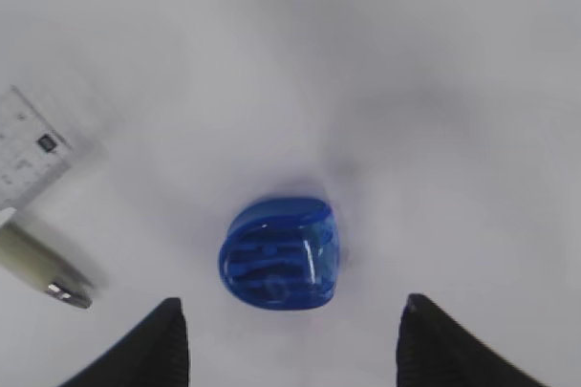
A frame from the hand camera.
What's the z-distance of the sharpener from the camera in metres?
Roughly 0.156 metres
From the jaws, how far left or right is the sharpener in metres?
Left: 0.003 metres
